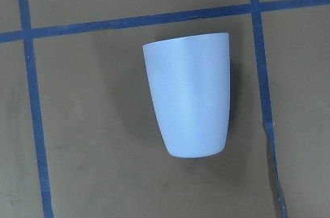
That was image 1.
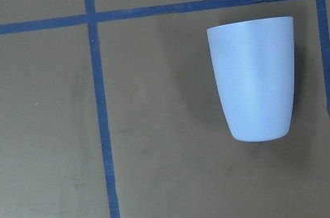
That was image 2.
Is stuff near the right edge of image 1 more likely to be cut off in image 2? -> yes
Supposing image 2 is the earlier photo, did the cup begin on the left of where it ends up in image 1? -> no
